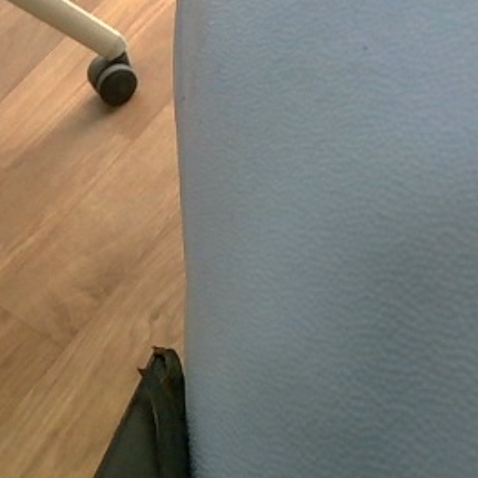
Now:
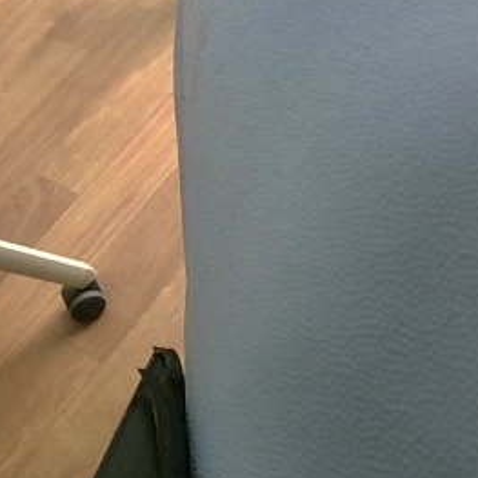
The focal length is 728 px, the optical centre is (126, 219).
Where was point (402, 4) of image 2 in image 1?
on the gripper
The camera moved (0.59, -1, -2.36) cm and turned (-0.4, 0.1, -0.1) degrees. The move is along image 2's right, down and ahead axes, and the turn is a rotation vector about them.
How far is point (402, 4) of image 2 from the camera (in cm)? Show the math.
Same point in image 1: it moves with the camera, so can't triangulate
Estimated depth ~ 6.7 cm
